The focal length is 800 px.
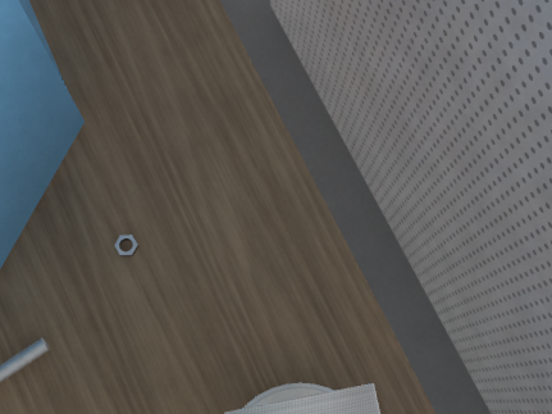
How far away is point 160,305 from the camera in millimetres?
634

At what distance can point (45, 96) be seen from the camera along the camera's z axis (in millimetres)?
563

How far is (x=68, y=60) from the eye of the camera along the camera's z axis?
0.679 m

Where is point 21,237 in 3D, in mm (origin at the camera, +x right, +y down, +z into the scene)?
(-204, 24, 642)

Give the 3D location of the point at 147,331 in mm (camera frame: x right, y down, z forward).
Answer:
(-100, 97, 629)

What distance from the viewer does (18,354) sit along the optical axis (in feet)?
2.005

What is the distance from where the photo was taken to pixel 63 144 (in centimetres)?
64.0

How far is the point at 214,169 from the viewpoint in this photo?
66.2cm

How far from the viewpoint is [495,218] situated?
3.512 feet

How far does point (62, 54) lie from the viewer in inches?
26.79

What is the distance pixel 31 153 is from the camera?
1.921ft
